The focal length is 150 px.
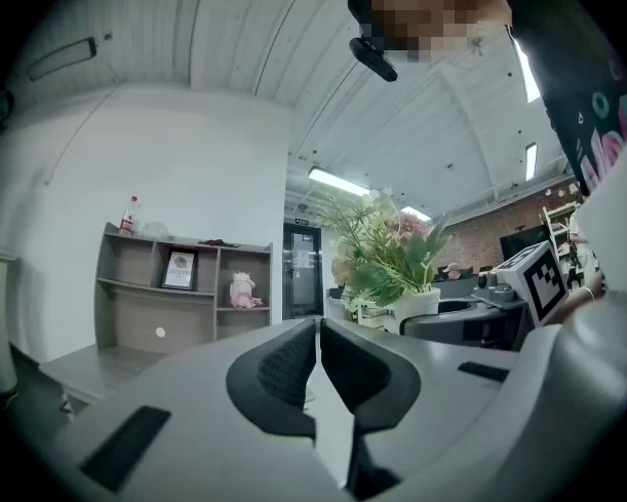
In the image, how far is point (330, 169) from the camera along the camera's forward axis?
2.288m

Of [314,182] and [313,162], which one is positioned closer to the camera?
[313,162]

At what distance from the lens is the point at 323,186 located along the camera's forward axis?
2.632 meters

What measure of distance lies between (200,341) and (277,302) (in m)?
0.460

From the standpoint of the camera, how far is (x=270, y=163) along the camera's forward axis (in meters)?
1.037

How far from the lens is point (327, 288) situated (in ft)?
11.899

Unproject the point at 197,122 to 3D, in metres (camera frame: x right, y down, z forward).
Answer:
(-0.887, -0.964, 0.803)

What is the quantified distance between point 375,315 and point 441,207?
319.5 cm

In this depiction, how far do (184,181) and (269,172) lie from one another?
56.3 centimetres

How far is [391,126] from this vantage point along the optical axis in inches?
58.44

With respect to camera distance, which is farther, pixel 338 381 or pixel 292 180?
pixel 292 180

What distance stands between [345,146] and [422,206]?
265.6 centimetres

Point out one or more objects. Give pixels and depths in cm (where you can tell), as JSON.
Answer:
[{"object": "pink toy", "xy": [240, 288], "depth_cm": 68.0}, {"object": "vase", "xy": [420, 306]}]

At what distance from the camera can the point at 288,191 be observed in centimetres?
278.5

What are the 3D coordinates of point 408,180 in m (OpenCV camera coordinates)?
(1.747, -1.297, 2.412)

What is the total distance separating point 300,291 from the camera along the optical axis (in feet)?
11.317

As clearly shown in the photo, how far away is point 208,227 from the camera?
0.767m

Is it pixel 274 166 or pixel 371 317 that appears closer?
pixel 274 166
